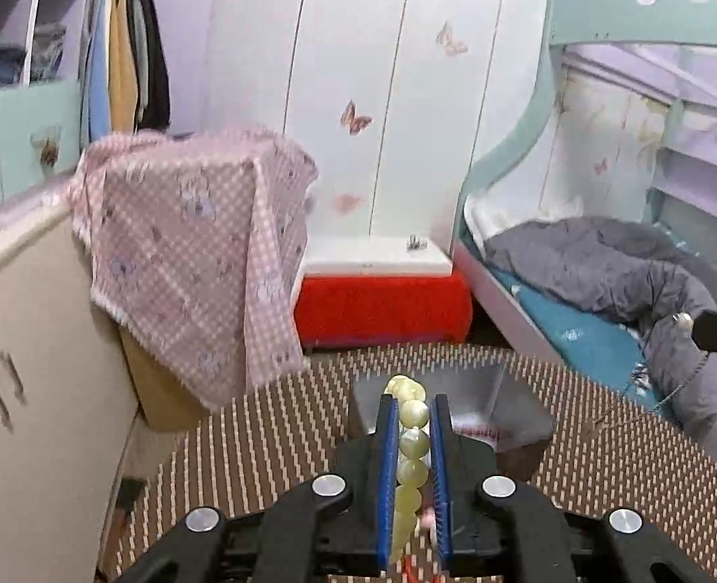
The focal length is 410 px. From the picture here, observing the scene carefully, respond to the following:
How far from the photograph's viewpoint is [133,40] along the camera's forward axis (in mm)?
937

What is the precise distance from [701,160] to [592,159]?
60.3cm

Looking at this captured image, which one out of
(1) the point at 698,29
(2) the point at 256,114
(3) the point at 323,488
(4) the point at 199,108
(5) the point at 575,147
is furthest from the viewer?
(5) the point at 575,147

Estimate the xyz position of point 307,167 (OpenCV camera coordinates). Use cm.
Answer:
(-18.8, -44.3, 143.1)

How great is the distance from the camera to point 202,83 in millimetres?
1311

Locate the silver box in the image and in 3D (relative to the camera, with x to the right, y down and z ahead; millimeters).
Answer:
(505, 414), at (129, 110, 339)

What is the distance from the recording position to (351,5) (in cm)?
129.8

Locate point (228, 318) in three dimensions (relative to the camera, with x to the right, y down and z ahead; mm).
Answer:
(-322, 64, 977)

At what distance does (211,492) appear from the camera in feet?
0.92

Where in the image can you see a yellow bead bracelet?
(410,447)

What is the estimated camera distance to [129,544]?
8.78 inches

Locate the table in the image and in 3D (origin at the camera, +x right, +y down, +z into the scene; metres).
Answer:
(279,427), at (-0.073, 0.121, 0.351)

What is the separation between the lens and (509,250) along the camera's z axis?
1.42m

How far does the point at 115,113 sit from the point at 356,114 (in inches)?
36.04

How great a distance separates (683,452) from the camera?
1.021 feet

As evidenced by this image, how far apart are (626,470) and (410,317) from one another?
4.104 feet

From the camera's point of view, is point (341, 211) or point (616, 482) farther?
point (341, 211)

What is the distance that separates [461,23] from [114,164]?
4.462ft

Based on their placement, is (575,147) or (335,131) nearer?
(335,131)

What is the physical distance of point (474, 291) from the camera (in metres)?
1.59
